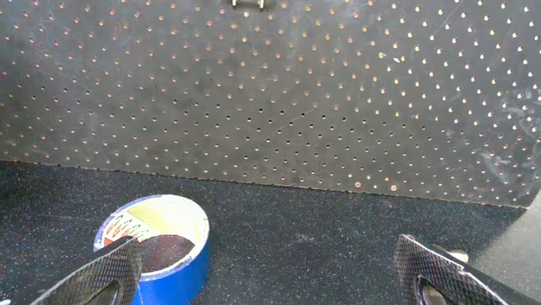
How far must the fingertips go to be at the pegboard at (x=353, y=96) (mm)? Format: JSON
Answer: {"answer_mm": 268}
I want to know the distance between the gripper fingertips and the tape roll at (x=164, y=219). [mm] Format: JSON
Answer: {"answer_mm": 210}
